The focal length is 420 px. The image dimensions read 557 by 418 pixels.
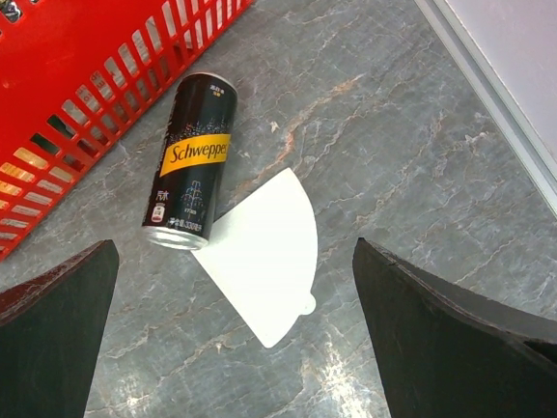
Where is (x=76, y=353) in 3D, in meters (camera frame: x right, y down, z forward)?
(-0.055, 0.039, 0.108)

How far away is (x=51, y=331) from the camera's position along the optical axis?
0.307 ft

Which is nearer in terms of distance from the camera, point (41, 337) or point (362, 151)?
point (41, 337)

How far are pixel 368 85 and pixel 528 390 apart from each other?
37.8 centimetres

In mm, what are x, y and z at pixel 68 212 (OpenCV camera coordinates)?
(-201, 4, 379)

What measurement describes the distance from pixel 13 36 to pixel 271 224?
23.8 cm

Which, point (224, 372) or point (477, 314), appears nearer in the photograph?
point (477, 314)

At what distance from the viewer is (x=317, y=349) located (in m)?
0.347

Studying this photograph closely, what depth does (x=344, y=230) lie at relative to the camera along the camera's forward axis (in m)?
0.373

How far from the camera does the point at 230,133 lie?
0.365 meters

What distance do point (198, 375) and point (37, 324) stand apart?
0.279 metres

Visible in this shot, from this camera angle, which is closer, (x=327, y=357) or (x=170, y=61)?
(x=327, y=357)

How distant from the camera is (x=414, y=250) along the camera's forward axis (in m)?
0.368

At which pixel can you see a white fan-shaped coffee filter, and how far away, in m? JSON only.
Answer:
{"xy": [261, 250], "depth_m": 0.368}

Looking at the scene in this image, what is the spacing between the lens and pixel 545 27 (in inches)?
14.64

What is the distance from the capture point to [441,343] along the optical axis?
90mm

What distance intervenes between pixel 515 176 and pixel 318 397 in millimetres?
256

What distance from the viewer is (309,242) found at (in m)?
0.370
